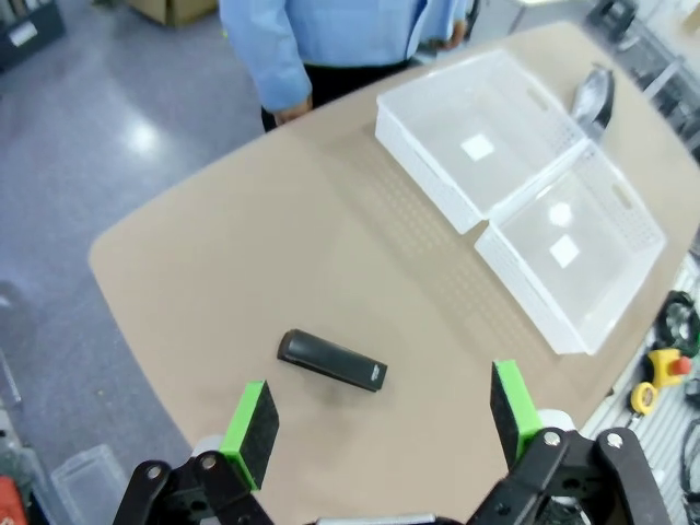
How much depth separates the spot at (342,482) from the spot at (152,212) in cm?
6.8 centimeters
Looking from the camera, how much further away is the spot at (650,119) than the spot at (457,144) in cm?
15.0 centimeters
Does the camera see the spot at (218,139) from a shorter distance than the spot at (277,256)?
nope
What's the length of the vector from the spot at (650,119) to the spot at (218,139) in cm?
155.8 centimeters
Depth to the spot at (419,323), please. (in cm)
47.8 centimeters
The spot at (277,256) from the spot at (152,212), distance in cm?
17.9 centimeters
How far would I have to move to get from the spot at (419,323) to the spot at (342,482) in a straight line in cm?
21.1 centimeters
